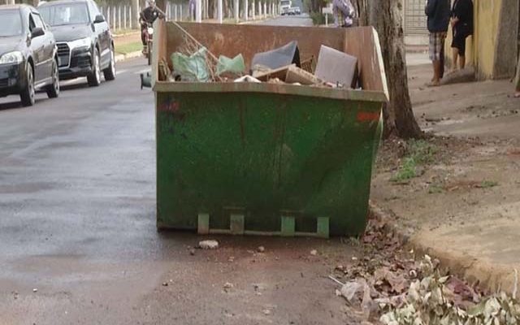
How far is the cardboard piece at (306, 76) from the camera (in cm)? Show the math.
Endpoints: (285, 77), (324, 81)
True size ≈ 33.3 cm
Size in pixels = √((324 - 285)² + (81 - 77)²) = 39 px
Focal length ≈ 1020 px
Distance = focal length × true size / size in pixels = 1020 × 33.3 / 39 = 870.9 cm
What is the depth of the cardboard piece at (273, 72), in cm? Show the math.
Endpoints: (255, 78), (298, 67)
True size ≈ 37.7 cm
Size in pixels = √((298 - 255)² + (78 - 67)²) = 44 px
Distance = focal length × true size / size in pixels = 1020 × 37.7 / 44 = 874.0 cm
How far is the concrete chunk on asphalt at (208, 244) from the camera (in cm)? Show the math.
Endpoints: (198, 244), (218, 244)
True size ≈ 16.1 cm
Size in pixels = 218 - 198 = 20 px
Distance = focal length × true size / size in pixels = 1020 × 16.1 / 20 = 821.1 cm
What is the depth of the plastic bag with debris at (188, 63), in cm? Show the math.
Endpoints: (172, 64), (208, 65)
True size ≈ 31.0 cm
Size in pixels = √((208 - 172)² + (65 - 64)²) = 36 px
Distance = focal length × true size / size in pixels = 1020 × 31.0 / 36 = 878.3 cm
